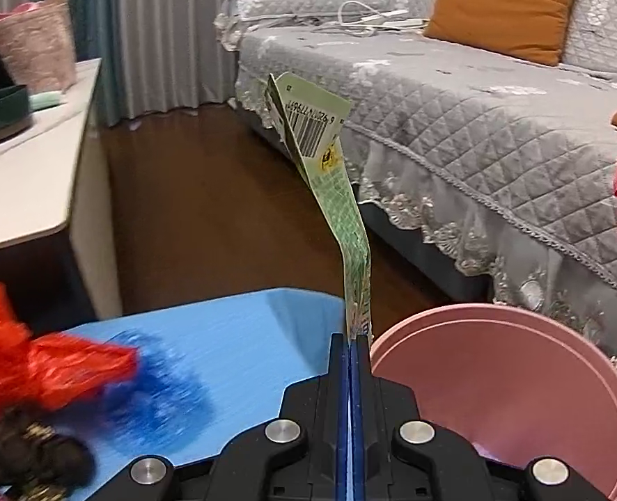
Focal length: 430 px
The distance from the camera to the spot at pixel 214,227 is 1070 mm.
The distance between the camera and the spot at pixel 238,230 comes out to 1062 mm.
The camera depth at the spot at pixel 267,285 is 878 mm.
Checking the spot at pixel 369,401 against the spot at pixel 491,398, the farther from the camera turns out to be the spot at pixel 491,398.
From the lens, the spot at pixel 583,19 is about 880 mm away.
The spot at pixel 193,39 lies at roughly 1856 mm from the camera.
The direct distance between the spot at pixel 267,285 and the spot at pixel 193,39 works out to 1543 mm.
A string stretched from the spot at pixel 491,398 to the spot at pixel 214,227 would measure 812 mm.
